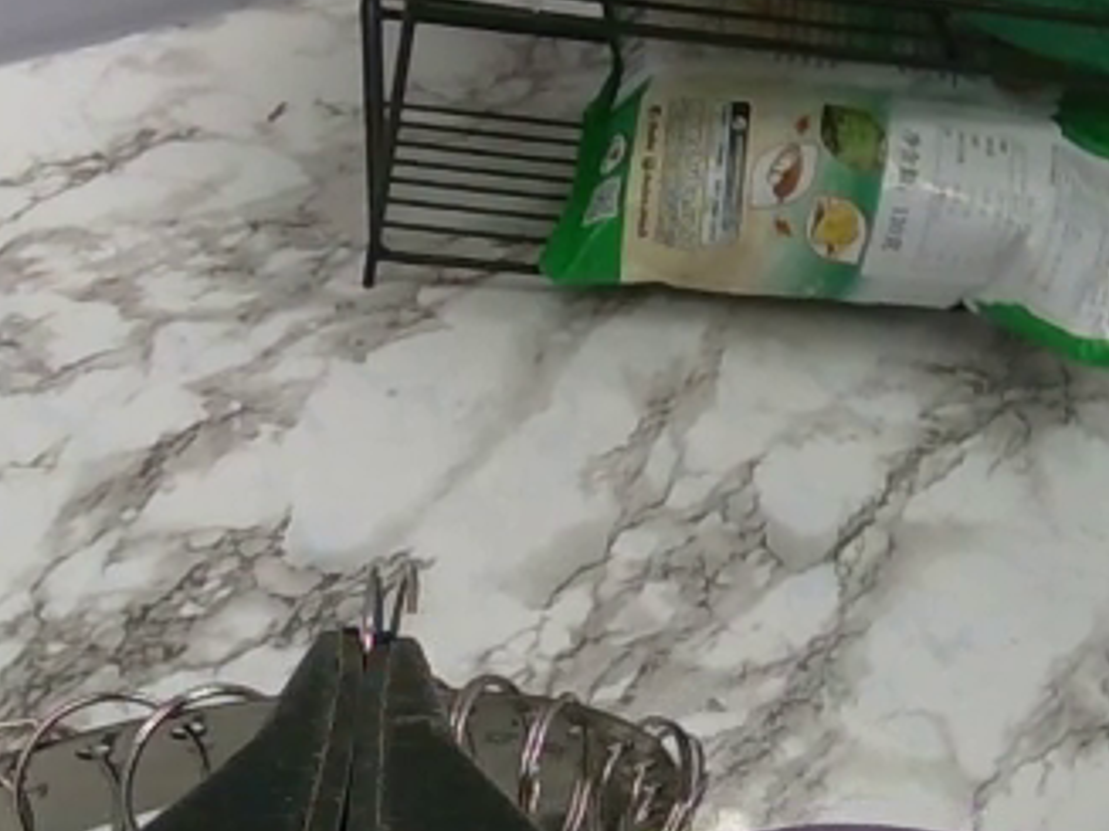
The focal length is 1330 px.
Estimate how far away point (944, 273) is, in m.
0.54
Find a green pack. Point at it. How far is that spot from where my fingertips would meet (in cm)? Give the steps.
Where the fingertips would meet: at (369, 666), depth ≈ 14.9 cm
Green pack: at (730, 174), depth ≈ 53.4 cm
Forward = object depth - fingertip depth = 53.4 - 14.9 = 38.5 cm
Right of the fingertips ≈ 12.9 cm
Down from the fingertips ≈ -14.9 cm
Straight-line distance = √(forward² + right² + down²) = √(38.5² + 12.9² + (-14.9)²) = 43.3 cm
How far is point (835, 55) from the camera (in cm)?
49.6
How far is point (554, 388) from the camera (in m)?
0.56
